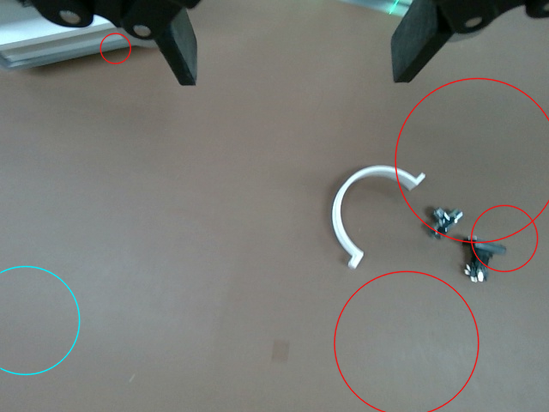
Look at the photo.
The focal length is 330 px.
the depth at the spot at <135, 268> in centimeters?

50.3 cm

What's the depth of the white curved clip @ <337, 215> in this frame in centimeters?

52.7 cm

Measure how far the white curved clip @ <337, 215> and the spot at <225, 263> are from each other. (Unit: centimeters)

19.1 cm

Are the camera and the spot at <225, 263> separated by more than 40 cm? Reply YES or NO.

YES

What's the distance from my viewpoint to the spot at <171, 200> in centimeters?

53.0 cm

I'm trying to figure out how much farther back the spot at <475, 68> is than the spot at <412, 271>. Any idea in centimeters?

9.3 cm

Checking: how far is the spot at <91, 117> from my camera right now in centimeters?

55.5 cm

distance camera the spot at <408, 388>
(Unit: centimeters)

48.5 cm

